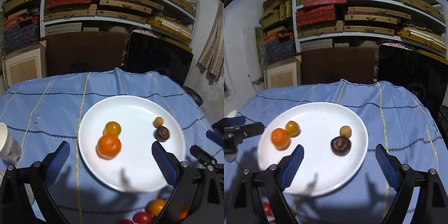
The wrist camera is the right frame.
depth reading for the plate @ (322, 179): 6.5 inches
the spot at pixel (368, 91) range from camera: 16.1 inches
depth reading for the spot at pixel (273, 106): 15.9 inches
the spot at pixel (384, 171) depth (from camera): 3.1 inches
